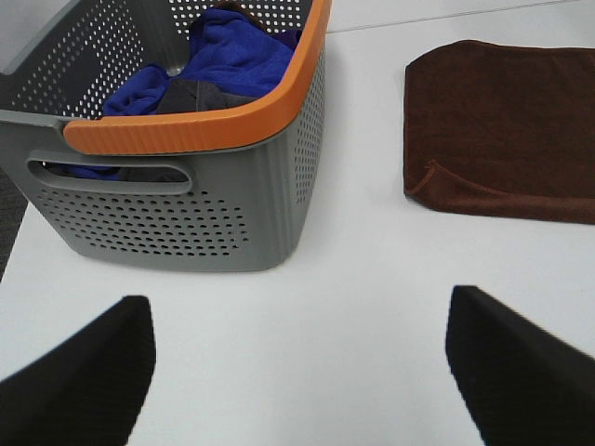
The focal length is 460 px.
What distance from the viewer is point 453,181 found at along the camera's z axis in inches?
17.73

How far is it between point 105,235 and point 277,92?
0.703 feet

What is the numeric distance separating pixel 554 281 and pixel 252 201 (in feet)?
0.88

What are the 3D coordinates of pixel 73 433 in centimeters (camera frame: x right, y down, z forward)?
(-3.8, 4.0, 8.0)

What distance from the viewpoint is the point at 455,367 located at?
0.12m

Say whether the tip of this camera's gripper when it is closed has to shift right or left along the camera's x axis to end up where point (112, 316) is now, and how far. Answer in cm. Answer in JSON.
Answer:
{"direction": "left", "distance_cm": 4.1}

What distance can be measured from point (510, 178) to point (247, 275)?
0.28 meters

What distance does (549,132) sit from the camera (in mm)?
519

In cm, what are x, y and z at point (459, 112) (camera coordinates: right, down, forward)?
(19.7, -10.8, 55.3)

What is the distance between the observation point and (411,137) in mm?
530

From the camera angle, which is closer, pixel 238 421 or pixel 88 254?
pixel 238 421

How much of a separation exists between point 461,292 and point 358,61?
0.58 m

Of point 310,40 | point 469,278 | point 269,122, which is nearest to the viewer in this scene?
point 269,122

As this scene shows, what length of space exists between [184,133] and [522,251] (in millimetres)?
319

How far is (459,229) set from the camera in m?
0.44

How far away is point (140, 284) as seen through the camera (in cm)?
42.7

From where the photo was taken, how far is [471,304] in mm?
105

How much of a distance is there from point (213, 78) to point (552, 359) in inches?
19.97

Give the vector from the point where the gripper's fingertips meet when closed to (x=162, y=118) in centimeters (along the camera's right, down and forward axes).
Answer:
(-8.0, -8.2, 15.5)

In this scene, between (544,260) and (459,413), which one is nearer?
(459,413)

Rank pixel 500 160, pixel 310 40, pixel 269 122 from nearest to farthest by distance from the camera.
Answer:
pixel 269 122 → pixel 310 40 → pixel 500 160

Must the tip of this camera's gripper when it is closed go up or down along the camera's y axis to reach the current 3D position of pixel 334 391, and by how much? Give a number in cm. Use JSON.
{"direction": "down", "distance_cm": 11.2}

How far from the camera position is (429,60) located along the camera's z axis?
2.026ft

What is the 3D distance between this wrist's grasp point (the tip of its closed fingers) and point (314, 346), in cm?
26.8

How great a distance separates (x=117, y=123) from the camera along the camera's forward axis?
27.6cm

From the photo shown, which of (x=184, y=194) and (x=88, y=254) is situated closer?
(x=184, y=194)

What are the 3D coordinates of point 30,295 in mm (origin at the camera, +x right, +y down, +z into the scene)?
(-246, 85, 429)
